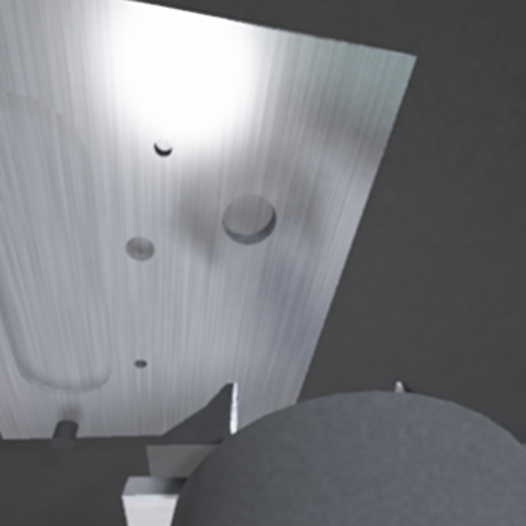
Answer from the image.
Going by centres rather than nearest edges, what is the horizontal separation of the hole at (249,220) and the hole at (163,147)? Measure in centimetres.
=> 3.9
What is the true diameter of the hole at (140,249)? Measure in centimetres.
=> 1.1
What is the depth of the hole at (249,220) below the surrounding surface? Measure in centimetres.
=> 0.8
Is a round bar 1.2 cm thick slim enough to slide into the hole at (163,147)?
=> no
